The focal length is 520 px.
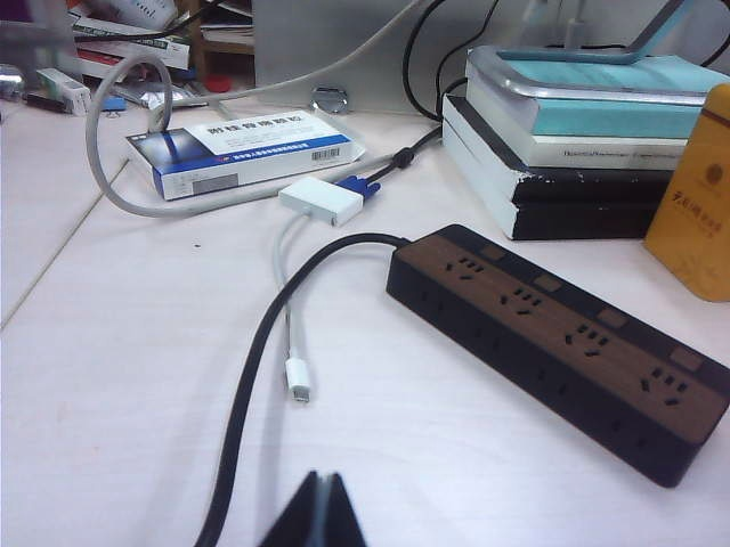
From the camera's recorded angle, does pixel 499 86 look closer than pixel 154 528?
No

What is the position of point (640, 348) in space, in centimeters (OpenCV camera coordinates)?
(14.3, 3.9, 28.0)

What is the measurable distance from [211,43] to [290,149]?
28.3 centimetres

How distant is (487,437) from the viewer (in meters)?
0.26

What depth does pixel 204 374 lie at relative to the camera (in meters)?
0.28

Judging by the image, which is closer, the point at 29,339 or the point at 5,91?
the point at 29,339

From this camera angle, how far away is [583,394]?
10.39 inches

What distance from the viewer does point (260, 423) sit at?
258 millimetres

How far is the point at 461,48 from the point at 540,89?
8.65 inches

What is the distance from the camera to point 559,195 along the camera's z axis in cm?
42.1

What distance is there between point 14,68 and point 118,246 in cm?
38.5

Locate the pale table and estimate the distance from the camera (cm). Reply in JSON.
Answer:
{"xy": [104, 377], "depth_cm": 27.4}

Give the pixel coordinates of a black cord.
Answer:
(248, 374)

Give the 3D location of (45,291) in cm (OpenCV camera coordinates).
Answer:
(-20.6, 1.0, 32.6)

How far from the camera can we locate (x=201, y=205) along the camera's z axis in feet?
1.39

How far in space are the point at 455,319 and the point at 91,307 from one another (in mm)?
222

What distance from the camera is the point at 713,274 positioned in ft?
1.21

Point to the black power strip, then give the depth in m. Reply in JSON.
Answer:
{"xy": [559, 343], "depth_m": 0.278}

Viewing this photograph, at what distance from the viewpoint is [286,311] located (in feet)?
1.07
